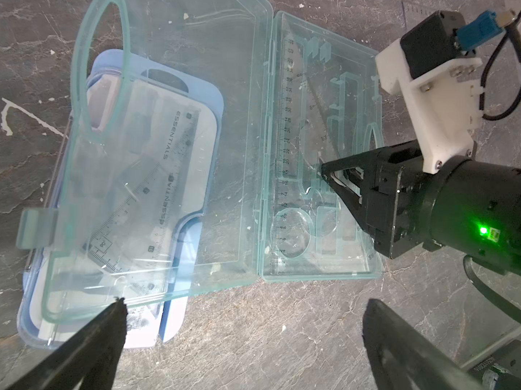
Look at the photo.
Hand placement for shoving the ruler seen at 286,161 away from the gripper: left or right side of it, from the camera's view?
=> Left
Reading the photo right to left like a line of Arabic text, do you come to the blue box seen at 176,322 after or before the photo's centre?
=> After
